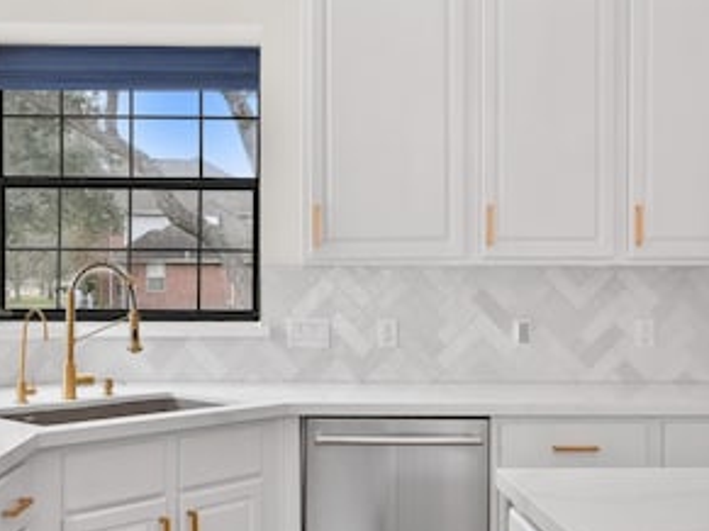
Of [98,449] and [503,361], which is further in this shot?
[503,361]

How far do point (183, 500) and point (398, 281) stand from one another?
131cm

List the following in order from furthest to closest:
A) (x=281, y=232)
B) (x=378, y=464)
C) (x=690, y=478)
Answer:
(x=281, y=232)
(x=378, y=464)
(x=690, y=478)

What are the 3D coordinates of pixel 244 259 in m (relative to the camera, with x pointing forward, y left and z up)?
(3.84, 0.45, 0.02)

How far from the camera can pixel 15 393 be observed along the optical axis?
10.5 feet

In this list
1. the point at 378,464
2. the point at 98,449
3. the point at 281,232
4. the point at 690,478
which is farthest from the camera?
the point at 281,232

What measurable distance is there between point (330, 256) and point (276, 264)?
403 millimetres

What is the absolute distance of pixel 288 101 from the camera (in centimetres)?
363

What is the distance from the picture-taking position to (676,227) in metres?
3.38

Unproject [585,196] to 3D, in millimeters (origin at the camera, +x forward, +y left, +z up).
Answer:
(3363, -799, 238)

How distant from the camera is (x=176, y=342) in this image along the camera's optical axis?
3.57 m

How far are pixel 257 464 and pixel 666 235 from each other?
162cm

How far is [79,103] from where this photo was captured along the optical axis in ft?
12.5

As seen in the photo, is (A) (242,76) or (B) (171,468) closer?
(B) (171,468)

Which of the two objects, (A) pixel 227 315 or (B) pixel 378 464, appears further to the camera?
(A) pixel 227 315

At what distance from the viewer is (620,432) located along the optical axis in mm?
3102

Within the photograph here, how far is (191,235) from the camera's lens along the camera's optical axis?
383 centimetres

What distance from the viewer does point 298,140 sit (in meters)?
3.62

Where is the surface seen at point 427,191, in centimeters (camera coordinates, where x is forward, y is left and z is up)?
(331, -25, 25)

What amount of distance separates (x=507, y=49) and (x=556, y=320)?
105 cm

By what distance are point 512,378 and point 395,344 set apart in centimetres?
47

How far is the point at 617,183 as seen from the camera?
11.1 feet

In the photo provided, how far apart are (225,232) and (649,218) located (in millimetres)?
1618
